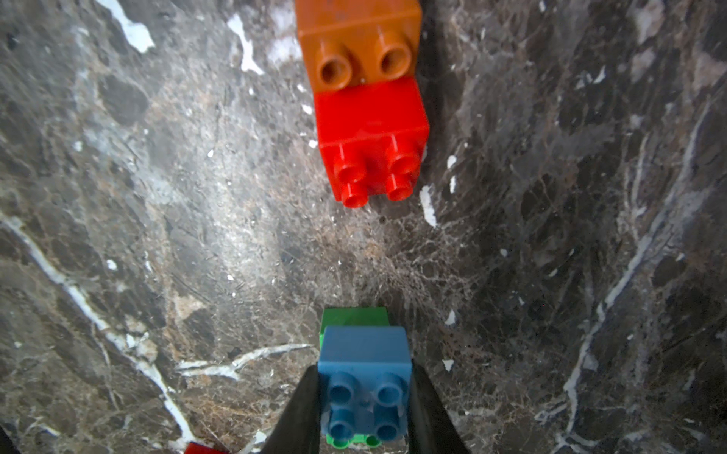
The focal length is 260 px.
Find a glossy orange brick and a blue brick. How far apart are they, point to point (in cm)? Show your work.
Glossy orange brick: at (357, 36), depth ≈ 6.6 cm
Blue brick: at (364, 361), depth ≈ 8.7 cm
Difference in the image plane ≈ 8.9 cm
Depth difference = 8.7 - 6.6 = 2.1 cm
Distance = √(difference in the image plane² + depth difference²) = √(8.9² + 2.1²) = 9.1 cm
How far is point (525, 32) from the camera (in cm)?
9.6
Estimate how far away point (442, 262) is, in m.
0.12
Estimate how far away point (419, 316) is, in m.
0.13
